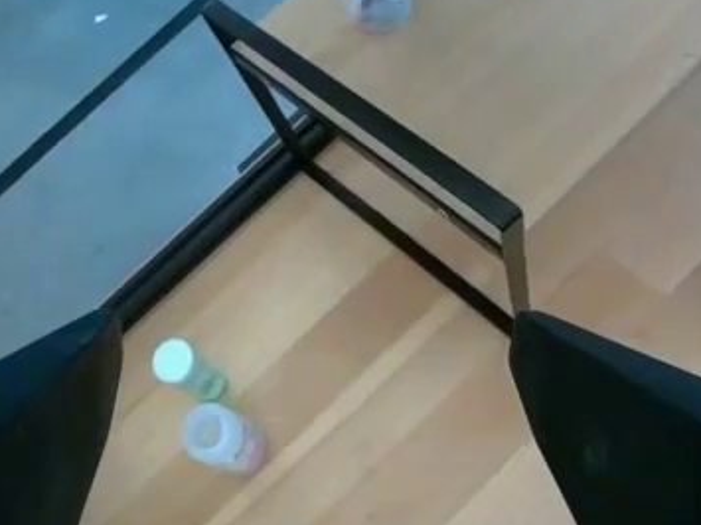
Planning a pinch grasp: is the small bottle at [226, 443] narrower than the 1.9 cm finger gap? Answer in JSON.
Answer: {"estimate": false}
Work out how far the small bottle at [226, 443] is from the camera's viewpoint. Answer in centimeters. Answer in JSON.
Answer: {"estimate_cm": 35.4}
